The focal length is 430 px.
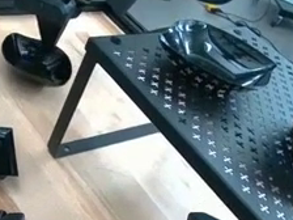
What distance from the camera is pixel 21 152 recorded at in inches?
16.03

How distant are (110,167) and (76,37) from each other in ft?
0.81

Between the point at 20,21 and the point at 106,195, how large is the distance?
0.31 metres

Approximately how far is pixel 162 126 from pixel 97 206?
132mm

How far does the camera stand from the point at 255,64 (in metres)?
0.37

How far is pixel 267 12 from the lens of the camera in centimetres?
367.7

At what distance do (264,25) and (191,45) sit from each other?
324.8cm

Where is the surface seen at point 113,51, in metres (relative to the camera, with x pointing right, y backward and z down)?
(-0.028, -0.345, -0.046)

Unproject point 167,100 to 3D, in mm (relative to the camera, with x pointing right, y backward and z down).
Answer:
(14, -322, -7)

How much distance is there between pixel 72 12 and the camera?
0.45 m

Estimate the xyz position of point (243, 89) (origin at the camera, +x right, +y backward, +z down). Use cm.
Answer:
(7.5, -35.9, -1.5)

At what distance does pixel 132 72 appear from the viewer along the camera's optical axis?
33.2 cm

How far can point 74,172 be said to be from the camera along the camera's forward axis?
417mm

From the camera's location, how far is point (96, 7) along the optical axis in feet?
2.33

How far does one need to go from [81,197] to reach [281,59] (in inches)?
9.56

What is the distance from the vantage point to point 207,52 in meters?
0.36

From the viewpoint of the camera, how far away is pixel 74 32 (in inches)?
24.66

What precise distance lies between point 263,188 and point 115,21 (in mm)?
477
